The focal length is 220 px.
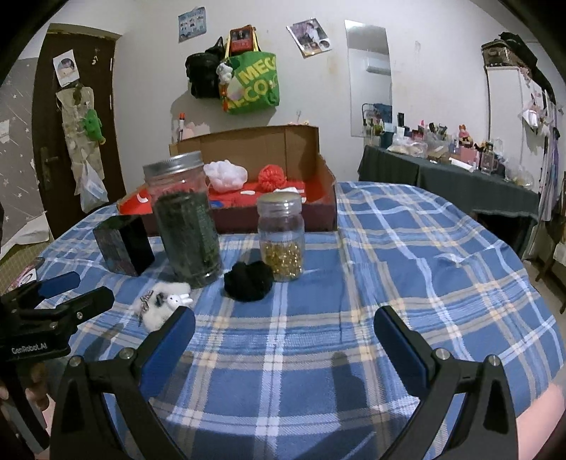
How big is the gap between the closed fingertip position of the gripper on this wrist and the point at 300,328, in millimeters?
41

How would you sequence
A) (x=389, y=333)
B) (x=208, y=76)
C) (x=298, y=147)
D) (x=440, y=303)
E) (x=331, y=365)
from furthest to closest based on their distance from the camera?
(x=208, y=76) > (x=298, y=147) > (x=440, y=303) > (x=331, y=365) > (x=389, y=333)

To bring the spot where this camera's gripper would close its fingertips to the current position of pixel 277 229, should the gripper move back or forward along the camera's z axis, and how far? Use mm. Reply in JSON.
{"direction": "forward", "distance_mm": 59}

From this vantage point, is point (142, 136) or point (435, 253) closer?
point (435, 253)

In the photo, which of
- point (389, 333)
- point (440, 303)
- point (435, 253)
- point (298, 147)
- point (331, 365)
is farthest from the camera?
point (298, 147)

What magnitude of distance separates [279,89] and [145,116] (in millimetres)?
971

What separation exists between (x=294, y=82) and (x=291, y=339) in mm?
1393

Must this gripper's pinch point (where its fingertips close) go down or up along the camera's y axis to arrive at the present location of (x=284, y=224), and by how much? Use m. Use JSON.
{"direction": "up", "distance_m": 0.054}

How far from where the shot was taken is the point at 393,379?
0.110 m

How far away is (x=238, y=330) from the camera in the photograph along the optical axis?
0.522 ft

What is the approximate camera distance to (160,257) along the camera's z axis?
253 mm

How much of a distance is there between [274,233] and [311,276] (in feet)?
0.190

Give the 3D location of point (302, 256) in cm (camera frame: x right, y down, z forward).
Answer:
(1.9, 1.1, 21.2)

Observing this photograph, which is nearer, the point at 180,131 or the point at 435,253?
the point at 435,253

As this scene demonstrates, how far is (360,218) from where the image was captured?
0.323 meters

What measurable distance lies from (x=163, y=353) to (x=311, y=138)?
0.493m

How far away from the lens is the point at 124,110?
3.506 feet

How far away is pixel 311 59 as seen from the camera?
0.959m

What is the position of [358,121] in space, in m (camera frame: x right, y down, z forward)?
(0.478, -0.791, 1.158)

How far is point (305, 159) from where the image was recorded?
1.578 ft

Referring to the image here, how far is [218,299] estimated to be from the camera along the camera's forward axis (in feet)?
0.624

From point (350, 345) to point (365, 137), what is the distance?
140.6cm

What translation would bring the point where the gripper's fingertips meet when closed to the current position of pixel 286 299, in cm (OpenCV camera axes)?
(0.1, 1.1, 5.8)

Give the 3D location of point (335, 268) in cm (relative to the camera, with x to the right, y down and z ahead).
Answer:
(5.3, 2.3, 21.7)

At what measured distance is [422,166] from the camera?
2.155ft

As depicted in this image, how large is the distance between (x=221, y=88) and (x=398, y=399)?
4.472ft
